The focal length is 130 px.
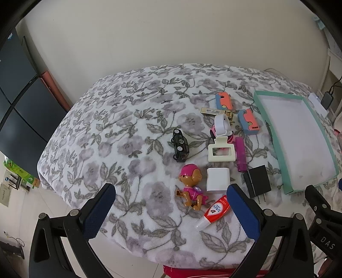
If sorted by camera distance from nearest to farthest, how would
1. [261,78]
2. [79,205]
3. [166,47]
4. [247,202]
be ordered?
[247,202] → [79,205] → [261,78] → [166,47]

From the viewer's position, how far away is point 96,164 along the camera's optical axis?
1.025ft

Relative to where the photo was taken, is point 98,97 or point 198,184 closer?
point 198,184

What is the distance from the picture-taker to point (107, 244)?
185 mm

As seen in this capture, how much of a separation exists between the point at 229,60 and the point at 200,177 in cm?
55.9

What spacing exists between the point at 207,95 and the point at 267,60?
16.07 inches

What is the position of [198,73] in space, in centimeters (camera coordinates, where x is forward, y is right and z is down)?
(47.6, 10.9, -26.6)

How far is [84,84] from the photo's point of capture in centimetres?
90.5

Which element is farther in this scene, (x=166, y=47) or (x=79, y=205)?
(x=166, y=47)

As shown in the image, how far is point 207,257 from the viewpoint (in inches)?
5.75

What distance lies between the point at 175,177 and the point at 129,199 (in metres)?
0.108

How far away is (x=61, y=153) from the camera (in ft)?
1.263

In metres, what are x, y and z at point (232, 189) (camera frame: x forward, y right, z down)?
(0.098, 0.053, 0.042)

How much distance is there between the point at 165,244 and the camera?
0.175 meters

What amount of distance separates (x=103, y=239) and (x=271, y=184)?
37.0 cm

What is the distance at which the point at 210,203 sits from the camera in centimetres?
20.8

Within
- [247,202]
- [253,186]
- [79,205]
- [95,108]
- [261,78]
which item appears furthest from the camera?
[95,108]

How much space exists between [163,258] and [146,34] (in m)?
0.818

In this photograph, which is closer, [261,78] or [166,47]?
[261,78]

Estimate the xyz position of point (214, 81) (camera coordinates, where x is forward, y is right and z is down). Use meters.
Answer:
(0.420, 0.152, -0.207)

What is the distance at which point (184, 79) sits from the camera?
466mm

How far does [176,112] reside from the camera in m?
0.360

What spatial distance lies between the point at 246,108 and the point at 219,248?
0.345 meters
